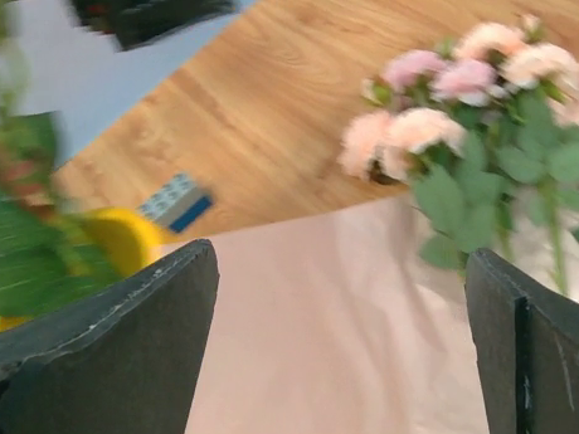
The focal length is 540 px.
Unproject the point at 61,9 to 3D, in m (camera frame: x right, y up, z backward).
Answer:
(-0.288, 0.265, -0.714)

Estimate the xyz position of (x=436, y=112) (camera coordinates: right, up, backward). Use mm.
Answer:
(130, 92, -460)

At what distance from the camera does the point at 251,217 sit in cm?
58.1

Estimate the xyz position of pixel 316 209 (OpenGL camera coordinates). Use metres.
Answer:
(0.029, 0.008, -0.550)

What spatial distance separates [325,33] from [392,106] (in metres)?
0.207

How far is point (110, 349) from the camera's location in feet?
0.305

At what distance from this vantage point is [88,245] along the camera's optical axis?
0.245m

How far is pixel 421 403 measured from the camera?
41.4cm

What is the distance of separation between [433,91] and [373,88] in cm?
6.1

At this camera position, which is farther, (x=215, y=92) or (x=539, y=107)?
(x=215, y=92)

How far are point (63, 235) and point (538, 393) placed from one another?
0.206 meters

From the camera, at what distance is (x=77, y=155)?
2.493 ft

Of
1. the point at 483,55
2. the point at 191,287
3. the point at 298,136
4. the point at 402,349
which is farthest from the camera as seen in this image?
the point at 298,136

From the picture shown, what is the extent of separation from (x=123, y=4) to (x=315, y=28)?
0.405m

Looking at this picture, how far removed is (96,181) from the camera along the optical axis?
0.716 meters

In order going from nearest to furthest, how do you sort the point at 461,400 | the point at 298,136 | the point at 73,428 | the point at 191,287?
1. the point at 73,428
2. the point at 191,287
3. the point at 461,400
4. the point at 298,136

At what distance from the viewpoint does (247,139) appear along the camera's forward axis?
2.110ft

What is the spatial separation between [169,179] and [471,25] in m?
0.396

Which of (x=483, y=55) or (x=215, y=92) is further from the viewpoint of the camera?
(x=215, y=92)

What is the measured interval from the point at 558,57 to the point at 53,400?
49.1 cm

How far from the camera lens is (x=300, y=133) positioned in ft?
2.006

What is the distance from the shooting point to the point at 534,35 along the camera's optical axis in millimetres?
533

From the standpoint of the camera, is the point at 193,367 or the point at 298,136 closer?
the point at 193,367
